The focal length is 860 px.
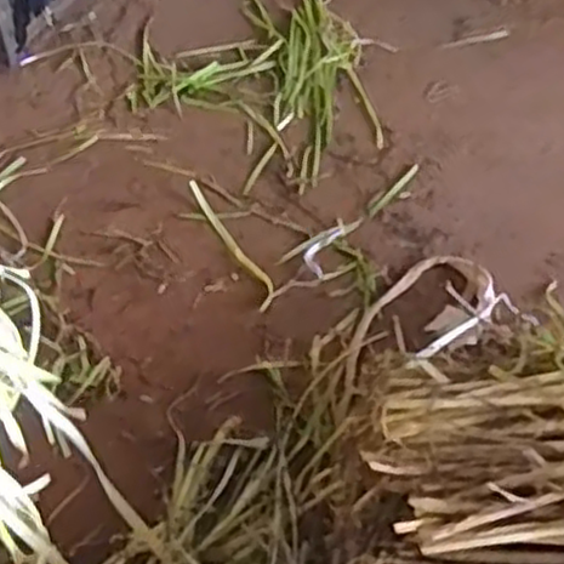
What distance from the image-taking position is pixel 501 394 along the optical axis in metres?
0.544

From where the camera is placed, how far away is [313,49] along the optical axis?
1134 mm

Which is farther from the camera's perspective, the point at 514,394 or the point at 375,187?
the point at 375,187

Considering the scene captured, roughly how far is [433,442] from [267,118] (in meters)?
0.624

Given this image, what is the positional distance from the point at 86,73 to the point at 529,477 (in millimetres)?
823

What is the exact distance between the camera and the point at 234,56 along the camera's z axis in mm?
1129

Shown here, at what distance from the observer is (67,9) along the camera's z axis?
1.180 m

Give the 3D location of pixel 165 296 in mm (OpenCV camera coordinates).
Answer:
(-125, 15, 915)

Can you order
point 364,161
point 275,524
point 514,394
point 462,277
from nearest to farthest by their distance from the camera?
point 514,394 < point 275,524 < point 462,277 < point 364,161

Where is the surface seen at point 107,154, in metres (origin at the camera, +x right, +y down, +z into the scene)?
(-0.214, -0.156, 1.028)

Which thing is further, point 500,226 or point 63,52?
point 63,52

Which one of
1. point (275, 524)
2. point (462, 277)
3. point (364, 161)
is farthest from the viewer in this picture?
point (364, 161)

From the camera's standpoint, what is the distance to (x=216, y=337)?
883 millimetres

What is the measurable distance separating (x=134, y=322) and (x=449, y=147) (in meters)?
0.432

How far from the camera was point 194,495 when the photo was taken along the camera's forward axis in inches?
30.39

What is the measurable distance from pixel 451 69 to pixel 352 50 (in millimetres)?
129

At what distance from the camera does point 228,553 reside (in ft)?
2.309

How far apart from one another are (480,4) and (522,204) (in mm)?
372

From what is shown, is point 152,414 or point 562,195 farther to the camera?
point 562,195

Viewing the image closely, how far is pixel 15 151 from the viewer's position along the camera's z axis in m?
1.010

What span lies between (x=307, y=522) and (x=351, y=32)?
0.691m

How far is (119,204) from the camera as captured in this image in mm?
979

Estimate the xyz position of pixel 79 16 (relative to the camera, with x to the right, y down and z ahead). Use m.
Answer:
(-0.288, -0.380, 1.173)
